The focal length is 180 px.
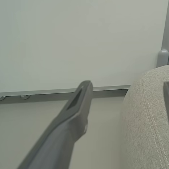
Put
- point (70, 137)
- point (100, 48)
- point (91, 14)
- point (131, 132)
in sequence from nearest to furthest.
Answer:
point (70, 137), point (131, 132), point (91, 14), point (100, 48)

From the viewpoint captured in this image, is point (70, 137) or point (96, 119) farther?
point (96, 119)

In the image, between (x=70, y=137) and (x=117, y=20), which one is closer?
(x=70, y=137)

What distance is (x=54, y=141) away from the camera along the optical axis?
0.248 ft

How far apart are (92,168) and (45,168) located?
20.70 inches

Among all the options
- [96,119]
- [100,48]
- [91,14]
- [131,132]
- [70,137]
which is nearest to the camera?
[70,137]

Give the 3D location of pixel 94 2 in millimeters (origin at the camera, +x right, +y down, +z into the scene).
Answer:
(27, -236, 502)

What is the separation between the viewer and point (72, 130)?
0.283ft

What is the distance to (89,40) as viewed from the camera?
1.902 feet

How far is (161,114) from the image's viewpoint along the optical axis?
0.834 feet

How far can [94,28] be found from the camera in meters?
0.552

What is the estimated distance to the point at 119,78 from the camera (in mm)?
668

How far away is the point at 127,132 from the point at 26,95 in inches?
23.60

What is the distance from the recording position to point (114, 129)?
0.629 meters

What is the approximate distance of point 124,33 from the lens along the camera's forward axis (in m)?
0.552

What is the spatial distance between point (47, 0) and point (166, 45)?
1.321 ft

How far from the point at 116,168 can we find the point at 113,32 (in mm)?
414

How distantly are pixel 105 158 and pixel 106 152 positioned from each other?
0.020 metres

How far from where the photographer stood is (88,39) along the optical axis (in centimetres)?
57.7

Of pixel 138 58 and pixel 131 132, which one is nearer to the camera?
pixel 131 132

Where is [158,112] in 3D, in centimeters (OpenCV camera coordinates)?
(11.3, 4.4, 25.9)

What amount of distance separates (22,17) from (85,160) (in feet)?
1.525

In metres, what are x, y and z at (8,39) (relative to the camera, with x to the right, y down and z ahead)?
(-0.231, -0.142, 0.599)
